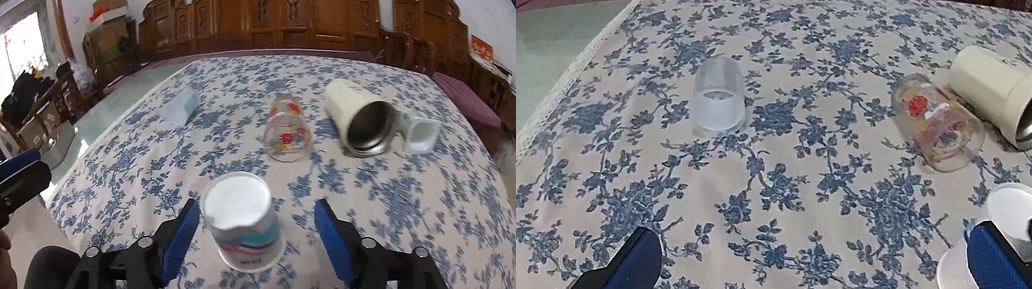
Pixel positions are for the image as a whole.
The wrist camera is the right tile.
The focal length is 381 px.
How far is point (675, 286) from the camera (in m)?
0.25
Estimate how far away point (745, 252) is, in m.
0.28
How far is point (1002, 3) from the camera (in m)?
0.92
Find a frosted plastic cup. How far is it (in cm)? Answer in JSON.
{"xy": [719, 103], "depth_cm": 38.8}
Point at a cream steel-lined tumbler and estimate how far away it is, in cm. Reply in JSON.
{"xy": [1009, 97], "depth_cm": 37.6}
